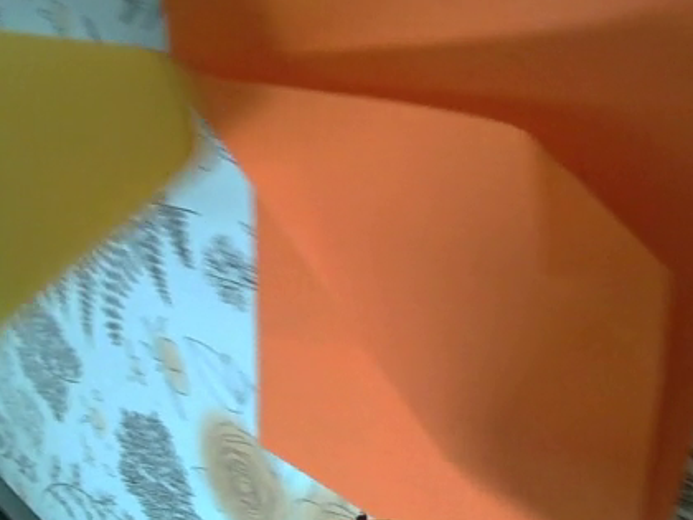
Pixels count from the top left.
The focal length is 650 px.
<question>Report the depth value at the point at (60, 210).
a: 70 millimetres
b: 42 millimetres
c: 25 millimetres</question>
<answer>a: 70 millimetres</answer>
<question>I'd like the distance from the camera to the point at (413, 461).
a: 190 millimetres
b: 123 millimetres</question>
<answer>b: 123 millimetres</answer>
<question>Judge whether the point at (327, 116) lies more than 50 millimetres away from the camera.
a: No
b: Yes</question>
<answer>b: Yes</answer>
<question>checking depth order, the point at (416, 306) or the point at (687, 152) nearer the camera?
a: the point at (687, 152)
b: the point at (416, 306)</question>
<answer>a: the point at (687, 152)</answer>
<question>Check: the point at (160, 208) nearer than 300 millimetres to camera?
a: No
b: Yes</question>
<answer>b: Yes</answer>
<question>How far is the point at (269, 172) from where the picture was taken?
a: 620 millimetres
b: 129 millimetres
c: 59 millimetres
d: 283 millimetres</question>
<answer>b: 129 millimetres</answer>
